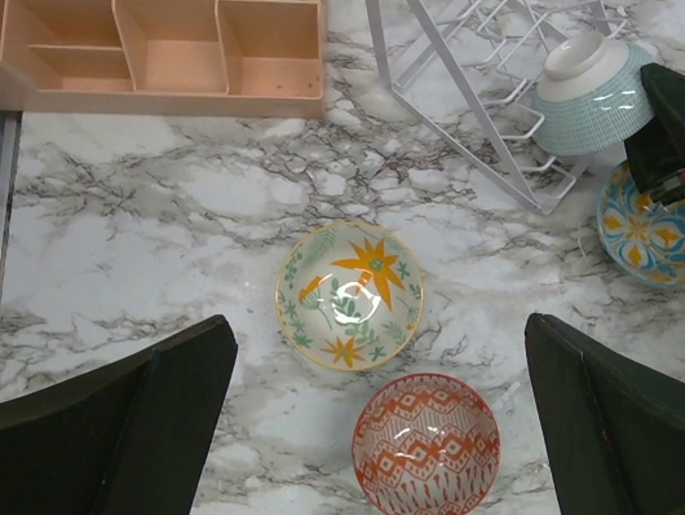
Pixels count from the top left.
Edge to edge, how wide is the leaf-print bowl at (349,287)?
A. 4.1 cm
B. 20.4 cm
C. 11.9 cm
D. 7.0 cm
C
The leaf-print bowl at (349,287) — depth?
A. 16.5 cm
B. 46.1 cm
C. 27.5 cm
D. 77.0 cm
B
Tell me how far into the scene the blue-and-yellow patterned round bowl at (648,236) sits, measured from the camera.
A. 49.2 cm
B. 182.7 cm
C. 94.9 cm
A
